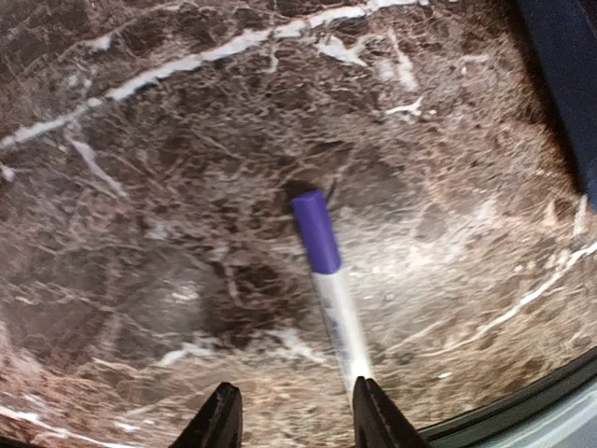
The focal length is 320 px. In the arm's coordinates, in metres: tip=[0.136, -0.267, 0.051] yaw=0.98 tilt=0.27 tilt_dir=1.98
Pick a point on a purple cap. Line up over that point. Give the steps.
Purple cap: at (319, 235)
Spot straight below the gripper: (283, 333)
Gap right in the picture ~ 0.014 m
Gap up in the picture ~ 0.044 m
Picture right, in the arm's axes = (cos(yaw), sin(yaw)) = (cos(0.98), sin(0.98)) = (0.557, 0.830)
Picture up, in the arm's axes = (-sin(yaw), cos(yaw)) = (-0.830, 0.557)
Move = gap right * picture right + gap up * picture up = 0.014 * (0.557, 0.830) + 0.044 * (-0.830, 0.557) = (-0.029, 0.036) m
New position = tip + move = (0.136, -0.267) + (-0.029, 0.036) = (0.107, -0.231) m
Distance to move = sqrt((-0.029)**2 + 0.036**2) = 0.046 m
Already lined up (within 0.02 m)? 0.046 >= 0.02, so no
